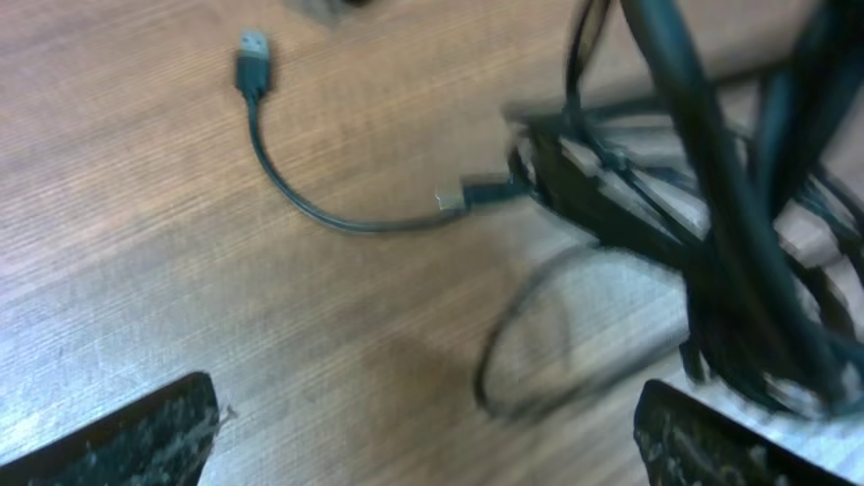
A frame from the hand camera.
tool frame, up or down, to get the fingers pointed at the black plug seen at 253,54 up
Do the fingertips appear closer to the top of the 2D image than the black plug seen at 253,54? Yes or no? no
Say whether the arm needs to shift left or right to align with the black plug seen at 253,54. left
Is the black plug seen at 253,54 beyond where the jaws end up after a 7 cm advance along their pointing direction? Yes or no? yes
